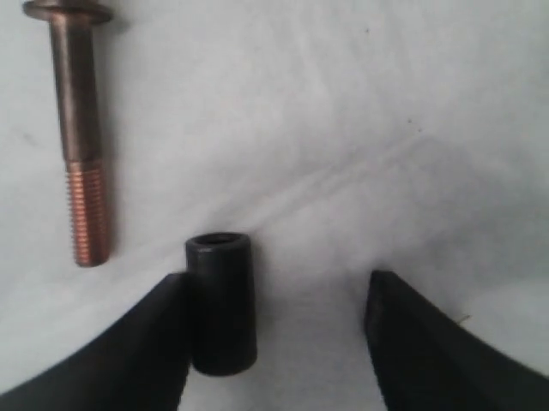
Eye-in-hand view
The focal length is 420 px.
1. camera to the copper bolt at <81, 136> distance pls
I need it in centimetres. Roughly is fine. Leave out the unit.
11
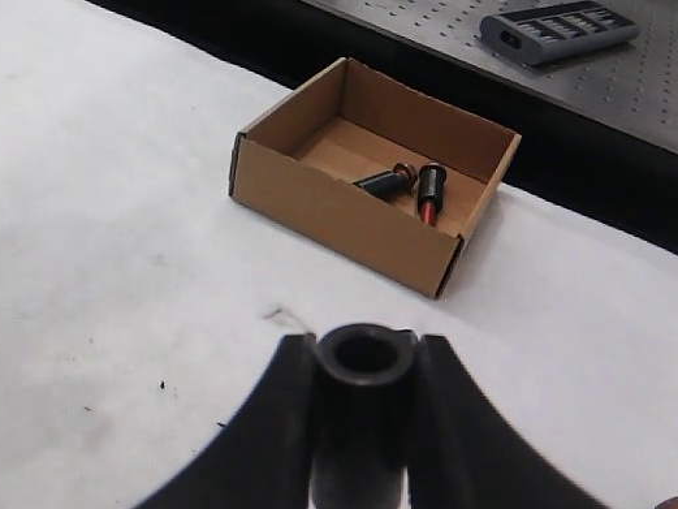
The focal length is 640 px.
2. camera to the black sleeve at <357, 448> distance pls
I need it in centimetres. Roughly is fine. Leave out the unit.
11
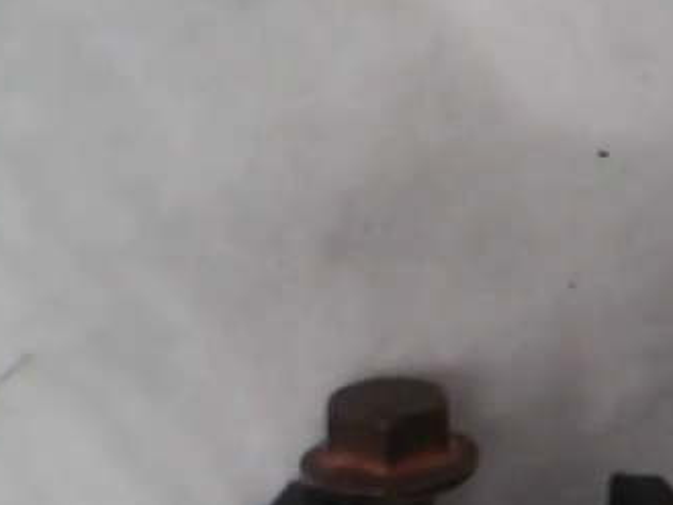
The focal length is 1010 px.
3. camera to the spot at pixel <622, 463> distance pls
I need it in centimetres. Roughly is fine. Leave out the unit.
13
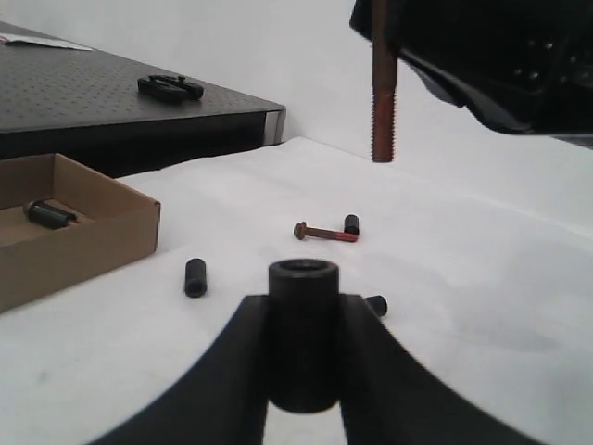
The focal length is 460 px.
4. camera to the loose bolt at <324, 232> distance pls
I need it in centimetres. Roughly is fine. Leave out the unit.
52
